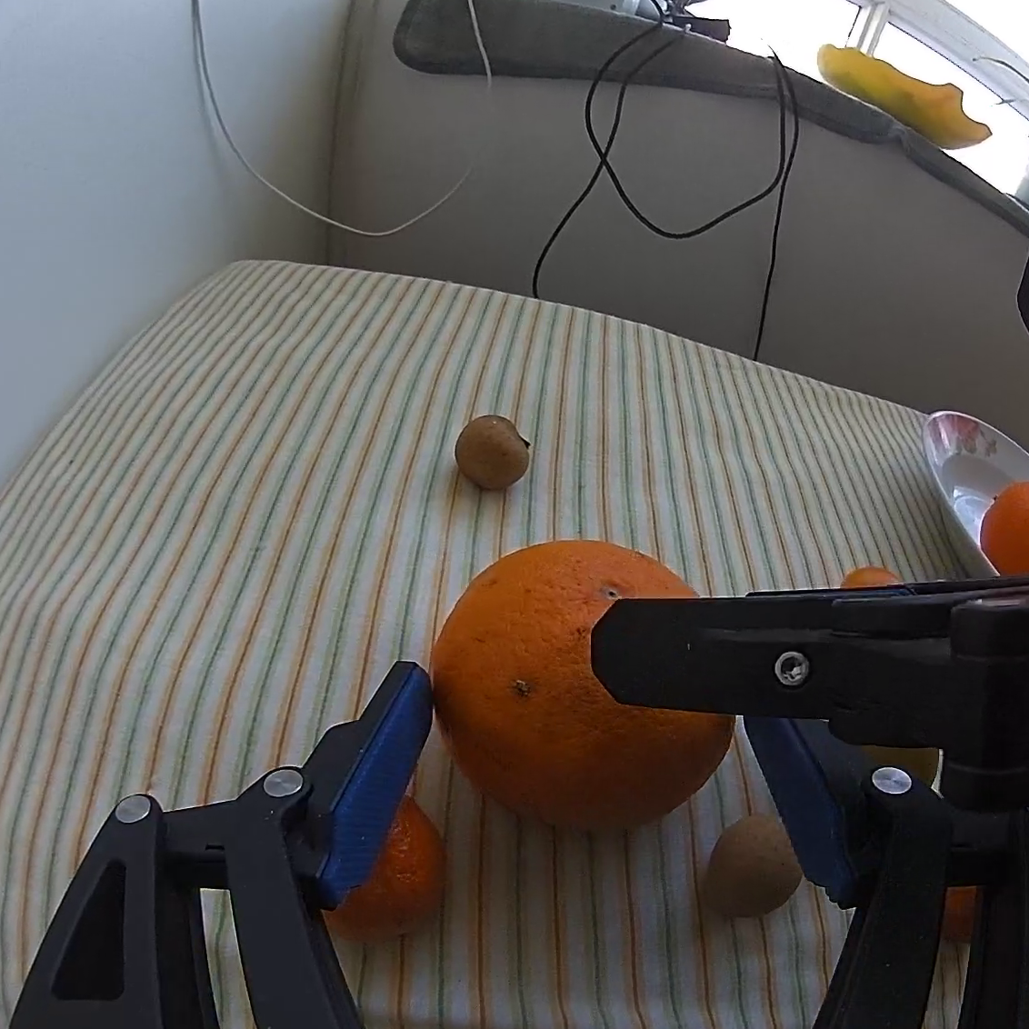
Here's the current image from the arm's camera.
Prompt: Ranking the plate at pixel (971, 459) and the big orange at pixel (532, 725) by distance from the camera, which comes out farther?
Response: The plate

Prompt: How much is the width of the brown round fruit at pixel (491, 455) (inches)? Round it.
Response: Around 1 inch

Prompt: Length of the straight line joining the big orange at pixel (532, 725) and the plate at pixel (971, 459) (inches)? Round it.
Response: Around 13 inches

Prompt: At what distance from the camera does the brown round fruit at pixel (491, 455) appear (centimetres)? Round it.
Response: Around 19 centimetres

